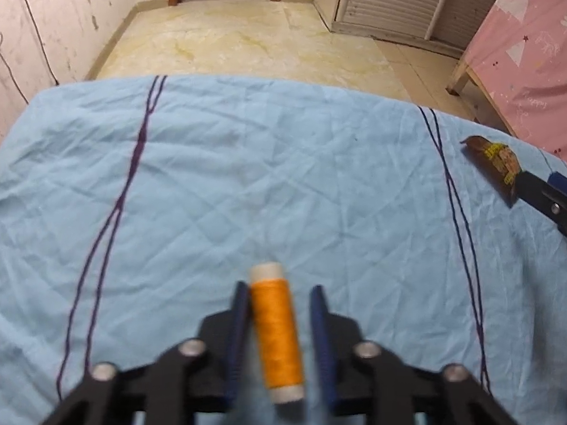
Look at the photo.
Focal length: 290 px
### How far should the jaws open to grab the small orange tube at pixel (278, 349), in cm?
Around 1.5 centimeters

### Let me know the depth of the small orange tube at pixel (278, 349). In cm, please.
Around 10.3 centimeters

